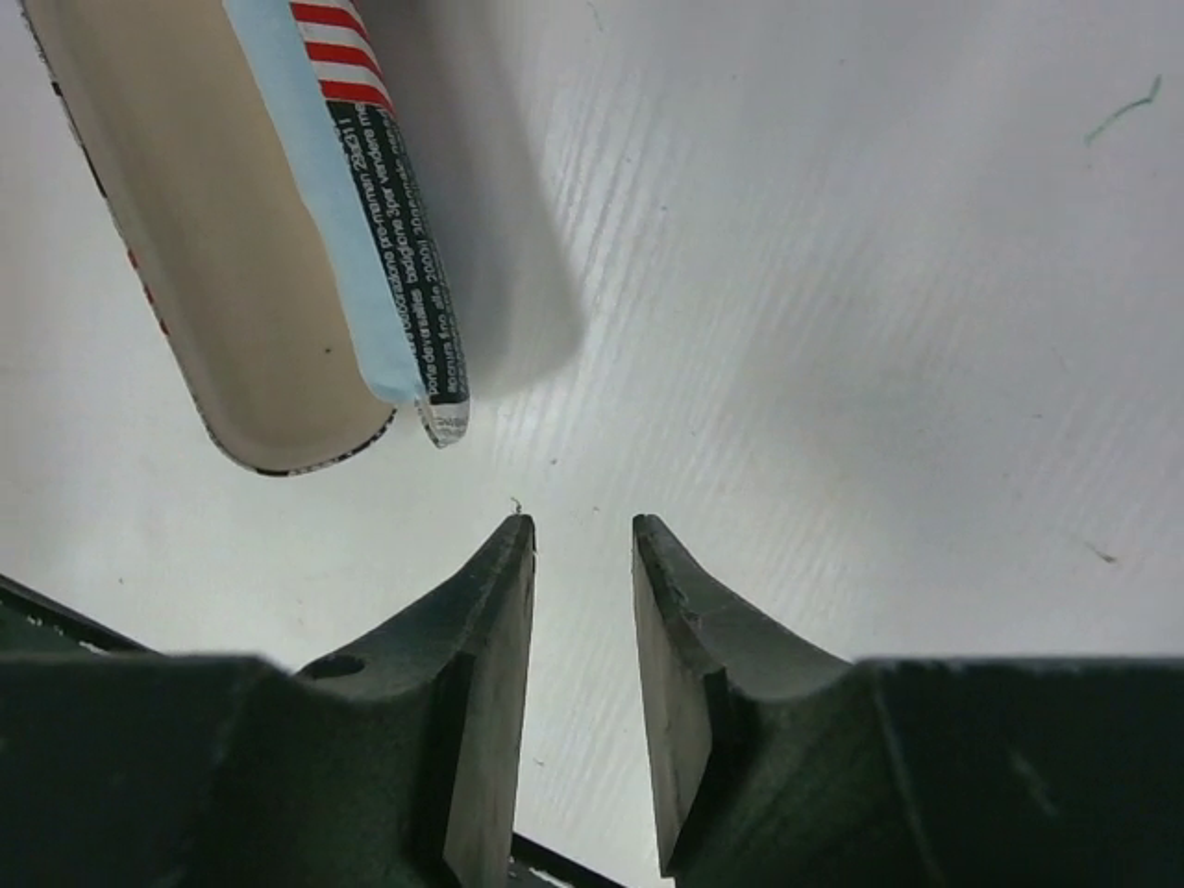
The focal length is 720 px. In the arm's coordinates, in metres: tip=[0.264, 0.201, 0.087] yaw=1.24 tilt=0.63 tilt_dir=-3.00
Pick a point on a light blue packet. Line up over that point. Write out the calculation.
Light blue packet: at (354, 167)
Spot straight below the gripper: (665, 422)
Offset right in the image ≈ -0.064 m
Offset up in the image ≈ 0.071 m
Image right, in the arm's axes = (cos(yaw), sin(yaw)) = (cos(1.24), sin(1.24)) = (0.325, 0.946)
Image up, in the arm's axes = (-sin(yaw), cos(yaw)) = (-0.946, 0.325)
Move = offset right · image right + offset up · image up = -0.064 · (0.325, 0.946) + 0.071 · (-0.946, 0.325) = (-0.088, -0.037) m
Goal = tip + move = (0.264, 0.201) + (-0.088, -0.037) = (0.176, 0.164) m
Length of the move = √((-0.088)² + (-0.037)²) = 0.095 m
Lined up before moving (within 0.02 m)? 0.095 ≥ 0.02, so no
